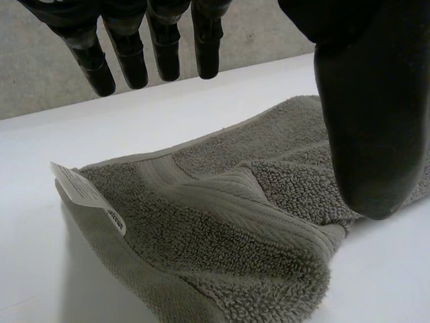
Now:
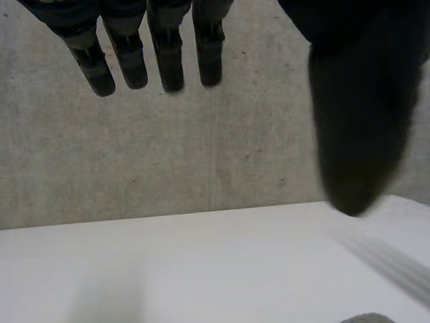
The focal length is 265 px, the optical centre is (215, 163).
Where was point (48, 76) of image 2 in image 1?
out of view
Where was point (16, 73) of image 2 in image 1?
out of view
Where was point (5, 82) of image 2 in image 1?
out of view
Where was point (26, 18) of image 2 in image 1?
out of view
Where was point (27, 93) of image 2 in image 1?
out of view
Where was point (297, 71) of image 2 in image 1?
out of view
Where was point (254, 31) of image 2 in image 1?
out of view
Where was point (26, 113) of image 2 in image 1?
out of view
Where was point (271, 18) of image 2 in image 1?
out of view
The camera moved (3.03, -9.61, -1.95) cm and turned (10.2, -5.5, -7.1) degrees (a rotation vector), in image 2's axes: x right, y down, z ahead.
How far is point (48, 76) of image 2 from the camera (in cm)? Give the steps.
Match in image 1: out of view, so can't triangulate
Estimated depth ≈ 56.6 cm
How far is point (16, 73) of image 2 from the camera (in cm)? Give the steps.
Match in image 1: out of view, so can't triangulate
Estimated depth ≈ 54.6 cm
